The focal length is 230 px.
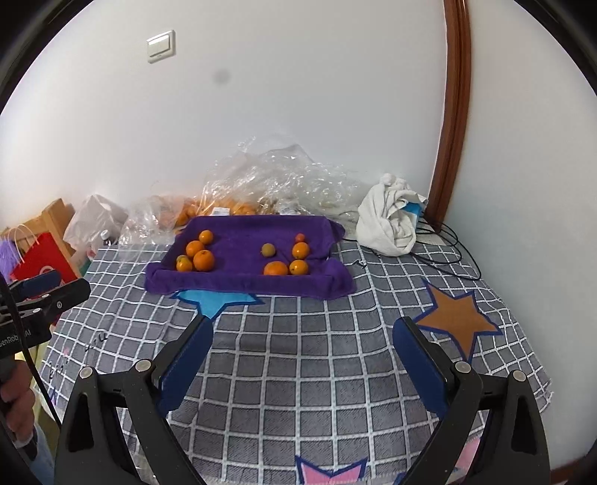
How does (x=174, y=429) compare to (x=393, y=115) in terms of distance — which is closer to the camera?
(x=174, y=429)

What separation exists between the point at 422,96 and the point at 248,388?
0.756 meters

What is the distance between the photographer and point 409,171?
613 millimetres

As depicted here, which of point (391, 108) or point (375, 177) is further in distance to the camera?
point (375, 177)

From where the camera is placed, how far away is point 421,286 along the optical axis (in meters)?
0.386

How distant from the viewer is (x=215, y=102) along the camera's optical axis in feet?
1.553

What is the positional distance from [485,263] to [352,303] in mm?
390

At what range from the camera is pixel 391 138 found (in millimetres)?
553

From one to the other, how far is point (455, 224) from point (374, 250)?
32.8cm

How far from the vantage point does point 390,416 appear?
210 millimetres

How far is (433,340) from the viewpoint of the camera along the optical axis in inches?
11.46

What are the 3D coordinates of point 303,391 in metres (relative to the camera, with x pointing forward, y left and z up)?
(0.247, -0.001, -0.168)

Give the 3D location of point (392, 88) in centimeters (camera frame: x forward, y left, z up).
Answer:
(46.1, -23.7, 43.5)

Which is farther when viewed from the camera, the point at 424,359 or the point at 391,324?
the point at 391,324

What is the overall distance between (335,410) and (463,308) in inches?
11.44

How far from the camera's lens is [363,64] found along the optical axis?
0.422 metres

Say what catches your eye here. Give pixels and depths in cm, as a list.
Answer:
- purple towel (243,284): 37.4 cm
- white cloth (388,220): 44.3 cm
- small red fruit (299,237): 48.4 cm
- greenish fruit (268,249): 44.9 cm

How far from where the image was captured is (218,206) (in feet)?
1.905
